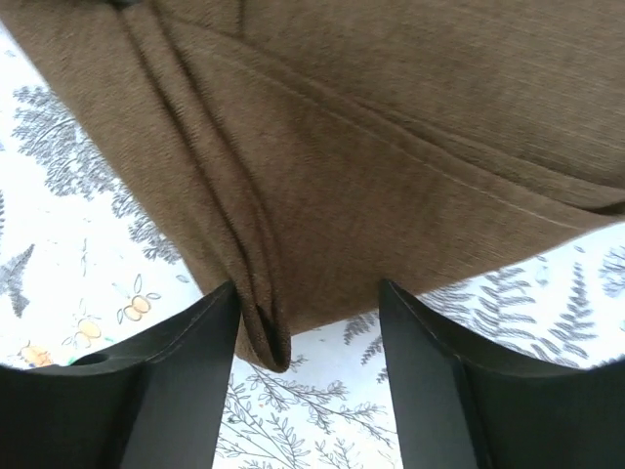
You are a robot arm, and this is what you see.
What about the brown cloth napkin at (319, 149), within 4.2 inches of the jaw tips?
yep

